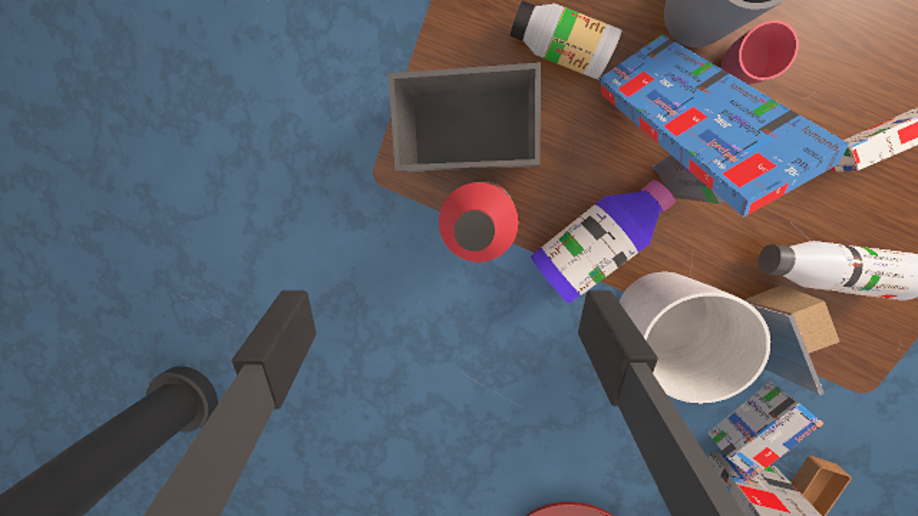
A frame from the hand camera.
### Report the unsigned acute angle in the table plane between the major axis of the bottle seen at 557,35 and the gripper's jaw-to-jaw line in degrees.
21

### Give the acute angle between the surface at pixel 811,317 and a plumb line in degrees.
90

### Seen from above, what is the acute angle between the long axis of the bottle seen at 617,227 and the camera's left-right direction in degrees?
42

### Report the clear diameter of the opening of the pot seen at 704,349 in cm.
10

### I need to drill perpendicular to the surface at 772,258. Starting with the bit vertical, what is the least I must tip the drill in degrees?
89

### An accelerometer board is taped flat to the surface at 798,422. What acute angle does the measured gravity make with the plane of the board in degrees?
90

